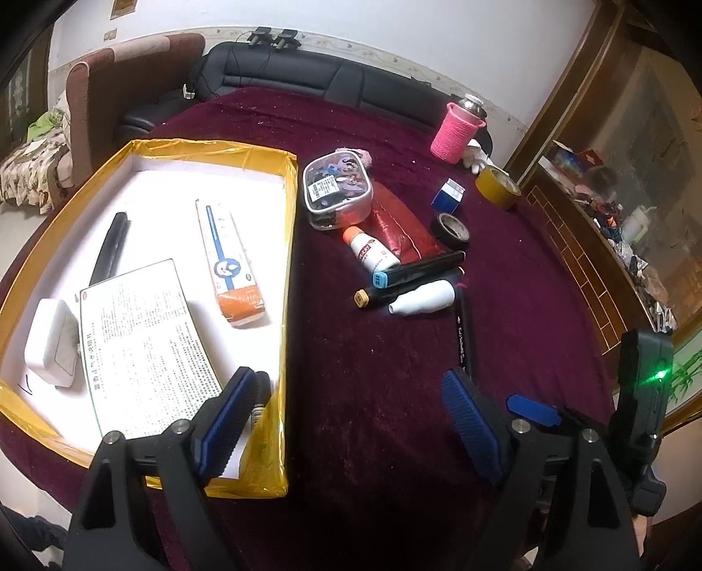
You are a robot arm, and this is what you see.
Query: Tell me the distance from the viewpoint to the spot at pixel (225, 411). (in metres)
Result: approx. 0.079 m
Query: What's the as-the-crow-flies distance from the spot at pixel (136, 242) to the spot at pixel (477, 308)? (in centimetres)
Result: approx. 35.4 cm
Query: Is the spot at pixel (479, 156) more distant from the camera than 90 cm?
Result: no
